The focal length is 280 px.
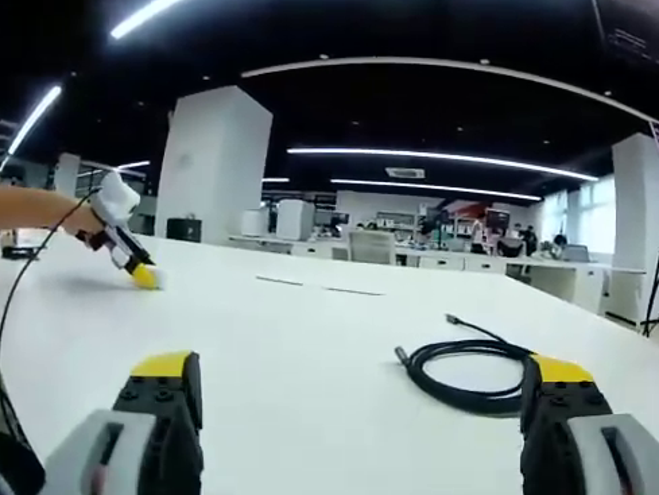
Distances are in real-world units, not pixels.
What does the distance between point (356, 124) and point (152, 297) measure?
173.05 inches

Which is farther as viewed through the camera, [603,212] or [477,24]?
[603,212]

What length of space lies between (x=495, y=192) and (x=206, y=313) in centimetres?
564.2

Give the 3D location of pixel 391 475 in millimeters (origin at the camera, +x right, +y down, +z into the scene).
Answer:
(28, 118, 109)

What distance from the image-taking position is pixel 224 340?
27.7 centimetres

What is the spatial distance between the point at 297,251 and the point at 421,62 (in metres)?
2.277

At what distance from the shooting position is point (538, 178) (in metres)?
4.421

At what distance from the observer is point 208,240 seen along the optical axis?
3087 millimetres

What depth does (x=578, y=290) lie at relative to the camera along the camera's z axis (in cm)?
203.1

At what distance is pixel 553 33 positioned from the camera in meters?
1.367

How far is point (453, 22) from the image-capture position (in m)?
1.747

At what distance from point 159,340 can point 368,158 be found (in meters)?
5.187

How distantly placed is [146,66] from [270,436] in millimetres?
4074

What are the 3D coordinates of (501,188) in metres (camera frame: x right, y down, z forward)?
(3.299, -1.135, 4.665)

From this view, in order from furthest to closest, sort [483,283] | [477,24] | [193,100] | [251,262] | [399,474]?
[193,100]
[477,24]
[251,262]
[483,283]
[399,474]

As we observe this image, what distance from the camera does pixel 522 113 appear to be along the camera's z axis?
9.577 ft

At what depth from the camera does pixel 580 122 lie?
251.9 cm

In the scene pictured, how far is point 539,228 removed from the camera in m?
4.812

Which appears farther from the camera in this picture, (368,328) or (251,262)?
(251,262)

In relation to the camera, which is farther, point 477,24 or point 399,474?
point 477,24

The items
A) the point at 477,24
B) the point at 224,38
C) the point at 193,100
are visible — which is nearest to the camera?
the point at 477,24

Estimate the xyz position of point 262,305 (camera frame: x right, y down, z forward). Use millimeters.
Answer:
(-105, 90, 428)

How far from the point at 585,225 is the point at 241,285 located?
21.256 ft
